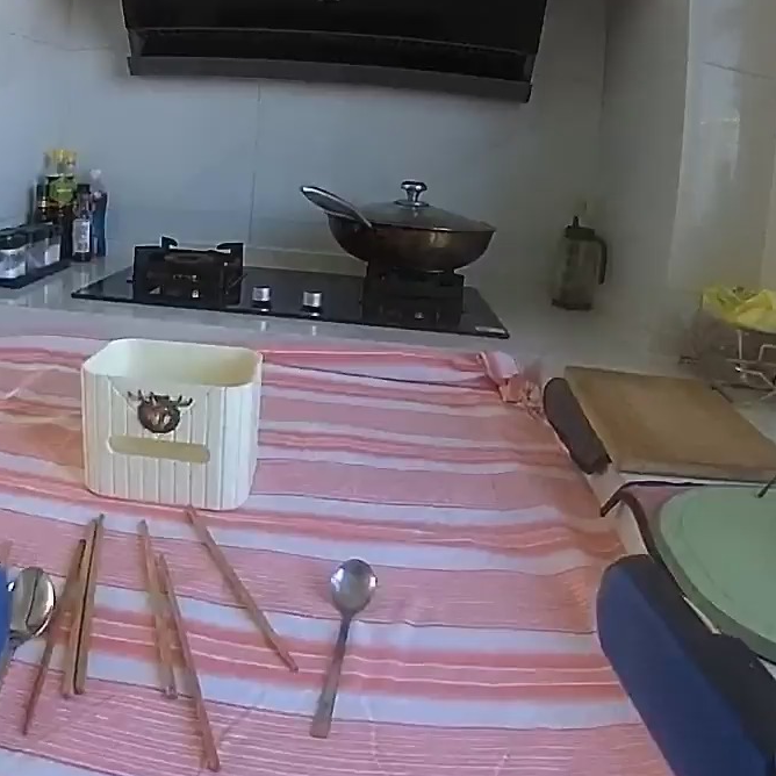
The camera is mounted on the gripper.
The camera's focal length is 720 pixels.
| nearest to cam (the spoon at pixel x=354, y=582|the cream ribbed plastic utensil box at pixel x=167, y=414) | The spoon |
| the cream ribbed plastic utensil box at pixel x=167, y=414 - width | 164 mm |
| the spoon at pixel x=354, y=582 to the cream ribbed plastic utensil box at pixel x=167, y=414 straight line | 228 mm |
